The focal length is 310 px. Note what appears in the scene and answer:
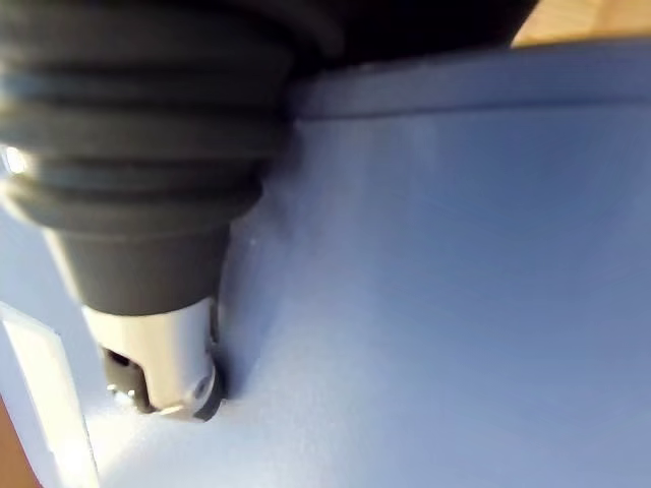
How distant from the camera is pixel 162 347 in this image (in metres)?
0.097

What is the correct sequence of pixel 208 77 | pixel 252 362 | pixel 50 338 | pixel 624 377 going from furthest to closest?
pixel 50 338, pixel 252 362, pixel 208 77, pixel 624 377

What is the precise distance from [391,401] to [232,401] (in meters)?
0.071

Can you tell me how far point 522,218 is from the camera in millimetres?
67

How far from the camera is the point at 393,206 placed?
3.05 inches

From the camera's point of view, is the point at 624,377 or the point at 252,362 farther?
the point at 252,362

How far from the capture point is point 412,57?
0.232 feet

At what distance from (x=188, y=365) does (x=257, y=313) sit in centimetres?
2.9

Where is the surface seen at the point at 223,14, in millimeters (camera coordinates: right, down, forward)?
(-19, -50, 63)

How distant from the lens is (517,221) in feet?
0.220

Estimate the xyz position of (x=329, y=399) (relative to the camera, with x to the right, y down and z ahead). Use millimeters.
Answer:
(4, 49, 105)

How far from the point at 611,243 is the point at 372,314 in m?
0.055

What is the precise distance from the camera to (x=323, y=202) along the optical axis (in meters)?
0.086

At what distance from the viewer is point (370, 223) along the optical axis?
0.081m

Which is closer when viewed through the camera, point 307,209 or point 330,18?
point 330,18

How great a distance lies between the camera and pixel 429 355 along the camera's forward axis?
0.274 ft

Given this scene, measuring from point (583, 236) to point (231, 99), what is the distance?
0.085 meters

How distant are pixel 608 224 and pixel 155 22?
96mm

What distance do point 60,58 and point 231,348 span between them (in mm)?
100

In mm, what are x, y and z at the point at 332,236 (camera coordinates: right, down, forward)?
(4, -6, 87)

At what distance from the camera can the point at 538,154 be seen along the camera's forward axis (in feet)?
0.205

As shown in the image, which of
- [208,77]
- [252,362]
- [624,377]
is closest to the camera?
[624,377]

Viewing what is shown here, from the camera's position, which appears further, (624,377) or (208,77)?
(208,77)
